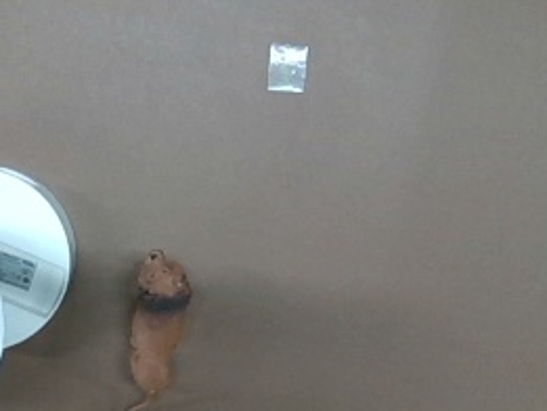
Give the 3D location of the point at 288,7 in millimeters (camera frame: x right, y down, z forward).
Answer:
(7, -126, 532)

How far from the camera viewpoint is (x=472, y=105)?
55.8cm

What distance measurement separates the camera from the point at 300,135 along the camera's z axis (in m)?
0.542

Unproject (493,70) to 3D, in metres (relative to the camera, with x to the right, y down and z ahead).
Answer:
(0.139, -0.087, 0.558)

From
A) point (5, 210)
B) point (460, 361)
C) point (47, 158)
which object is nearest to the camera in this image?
point (5, 210)

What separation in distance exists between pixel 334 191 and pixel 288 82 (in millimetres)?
78

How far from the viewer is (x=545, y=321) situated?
0.582 meters

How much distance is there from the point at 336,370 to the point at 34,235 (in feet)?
0.732

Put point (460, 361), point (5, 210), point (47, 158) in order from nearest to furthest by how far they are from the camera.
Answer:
1. point (5, 210)
2. point (47, 158)
3. point (460, 361)

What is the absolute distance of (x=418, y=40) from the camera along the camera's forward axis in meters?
0.548

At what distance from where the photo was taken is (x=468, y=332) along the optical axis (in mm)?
574

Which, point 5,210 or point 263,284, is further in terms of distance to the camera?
point 263,284

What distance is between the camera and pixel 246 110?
53.4 centimetres

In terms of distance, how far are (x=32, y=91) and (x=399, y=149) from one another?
24.2cm

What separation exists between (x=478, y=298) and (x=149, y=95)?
0.259 m

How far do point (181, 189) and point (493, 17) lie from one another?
0.751ft

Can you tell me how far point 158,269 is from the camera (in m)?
0.523

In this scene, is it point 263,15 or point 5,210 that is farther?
point 263,15

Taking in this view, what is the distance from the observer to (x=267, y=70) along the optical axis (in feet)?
1.752

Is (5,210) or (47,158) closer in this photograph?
(5,210)

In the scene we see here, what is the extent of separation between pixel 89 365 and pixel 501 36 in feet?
1.134

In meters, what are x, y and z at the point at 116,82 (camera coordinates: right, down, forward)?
(-0.102, -0.079, 0.519)

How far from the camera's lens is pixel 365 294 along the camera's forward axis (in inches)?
22.05
